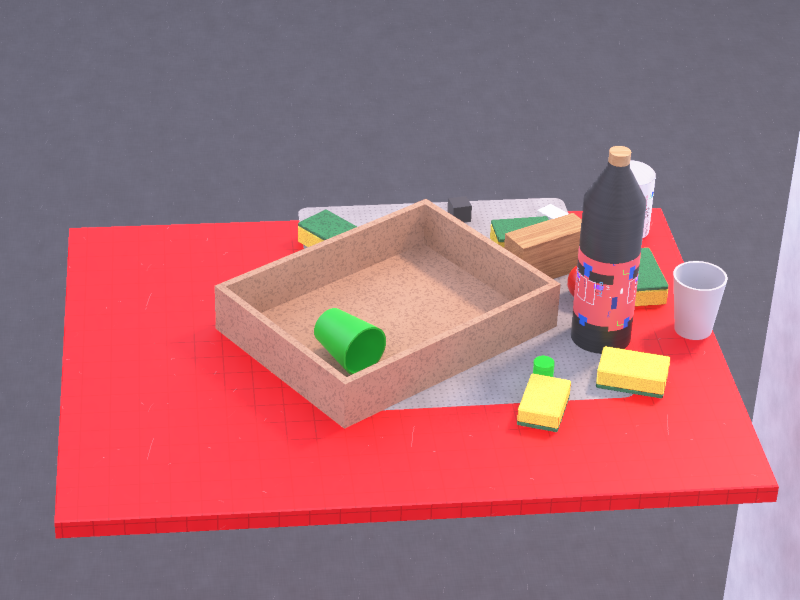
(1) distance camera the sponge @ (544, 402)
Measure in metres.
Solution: approximately 2.69 m
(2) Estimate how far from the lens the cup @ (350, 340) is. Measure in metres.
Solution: approximately 2.73 m
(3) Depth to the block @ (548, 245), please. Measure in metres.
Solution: approximately 2.96 m
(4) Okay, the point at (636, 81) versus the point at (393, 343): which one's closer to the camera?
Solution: the point at (393, 343)
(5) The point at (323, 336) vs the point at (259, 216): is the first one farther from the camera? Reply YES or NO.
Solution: NO
